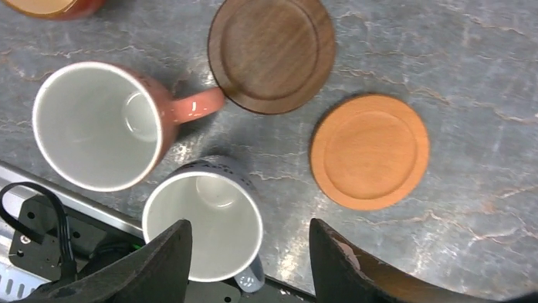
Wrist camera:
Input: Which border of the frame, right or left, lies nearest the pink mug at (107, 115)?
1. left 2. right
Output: 1.
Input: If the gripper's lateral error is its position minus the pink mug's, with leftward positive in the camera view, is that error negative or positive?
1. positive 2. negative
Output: 2.
